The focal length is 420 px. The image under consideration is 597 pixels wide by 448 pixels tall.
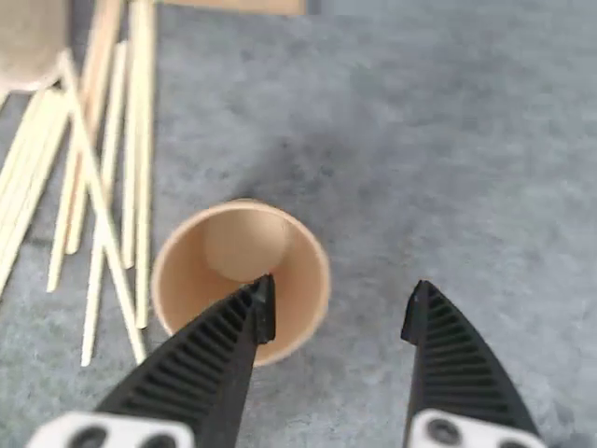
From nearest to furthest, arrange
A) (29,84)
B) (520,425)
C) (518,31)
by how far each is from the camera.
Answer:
(520,425) < (29,84) < (518,31)

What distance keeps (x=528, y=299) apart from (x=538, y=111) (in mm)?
127

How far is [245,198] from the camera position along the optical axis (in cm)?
26.5

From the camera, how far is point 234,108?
25.4 centimetres

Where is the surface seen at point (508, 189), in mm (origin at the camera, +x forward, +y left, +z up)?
(279, -133, 23)

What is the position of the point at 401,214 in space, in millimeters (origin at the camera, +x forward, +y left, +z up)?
(275, -61, 7)

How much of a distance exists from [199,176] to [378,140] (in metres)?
0.114

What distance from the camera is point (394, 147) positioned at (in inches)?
10.52

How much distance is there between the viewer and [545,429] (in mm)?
310

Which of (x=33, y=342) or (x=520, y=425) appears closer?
(x=520, y=425)

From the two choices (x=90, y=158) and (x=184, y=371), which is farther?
(x=90, y=158)

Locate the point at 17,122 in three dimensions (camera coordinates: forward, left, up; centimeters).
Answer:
(24.3, 16.8, 5.9)

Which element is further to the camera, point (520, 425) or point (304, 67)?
point (304, 67)

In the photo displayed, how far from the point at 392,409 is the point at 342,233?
131 millimetres

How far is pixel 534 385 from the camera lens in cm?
30.4

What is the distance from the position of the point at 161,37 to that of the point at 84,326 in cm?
18.2

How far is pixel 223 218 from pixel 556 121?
224 millimetres

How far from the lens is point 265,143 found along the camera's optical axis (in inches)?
10.19

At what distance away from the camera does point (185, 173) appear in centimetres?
25.8

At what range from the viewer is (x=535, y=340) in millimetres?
299

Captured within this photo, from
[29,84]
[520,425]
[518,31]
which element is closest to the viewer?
[520,425]

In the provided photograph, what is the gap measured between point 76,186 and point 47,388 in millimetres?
132

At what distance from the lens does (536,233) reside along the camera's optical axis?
28.6cm
